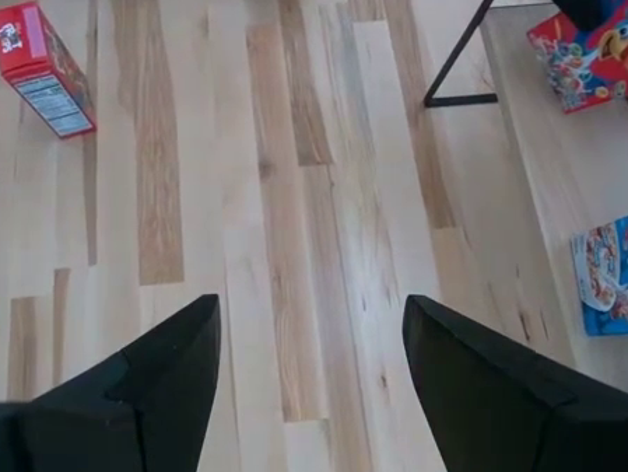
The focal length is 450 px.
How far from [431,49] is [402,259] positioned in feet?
0.877

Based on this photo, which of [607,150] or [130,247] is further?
[130,247]

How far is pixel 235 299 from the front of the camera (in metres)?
0.459

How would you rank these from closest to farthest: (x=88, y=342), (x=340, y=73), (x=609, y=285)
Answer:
(x=609, y=285)
(x=88, y=342)
(x=340, y=73)

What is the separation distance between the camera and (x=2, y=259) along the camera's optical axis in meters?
0.442

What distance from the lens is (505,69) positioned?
0.387 m

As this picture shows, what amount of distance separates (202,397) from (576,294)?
0.330 m

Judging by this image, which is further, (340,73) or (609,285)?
(340,73)

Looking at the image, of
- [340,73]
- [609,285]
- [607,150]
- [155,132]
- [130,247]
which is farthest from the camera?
[340,73]

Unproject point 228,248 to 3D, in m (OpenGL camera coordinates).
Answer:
(-0.091, -0.013, -0.473)

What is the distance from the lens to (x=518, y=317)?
48.7 cm

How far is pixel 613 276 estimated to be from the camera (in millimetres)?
309

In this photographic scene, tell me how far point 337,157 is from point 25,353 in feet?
1.259

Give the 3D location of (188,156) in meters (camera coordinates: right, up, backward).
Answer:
(-0.141, 0.089, -0.495)

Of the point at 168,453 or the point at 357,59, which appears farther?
the point at 357,59

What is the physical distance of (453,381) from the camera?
0.277ft

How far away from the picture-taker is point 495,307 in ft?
1.597

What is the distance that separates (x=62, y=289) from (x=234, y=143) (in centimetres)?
24.0

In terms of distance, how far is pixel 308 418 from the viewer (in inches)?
17.21

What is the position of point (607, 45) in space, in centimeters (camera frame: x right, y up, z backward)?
(19.5, 12.8, -32.1)

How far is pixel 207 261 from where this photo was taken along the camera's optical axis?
466mm

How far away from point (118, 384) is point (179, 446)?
20 millimetres

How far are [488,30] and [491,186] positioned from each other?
0.593 feet
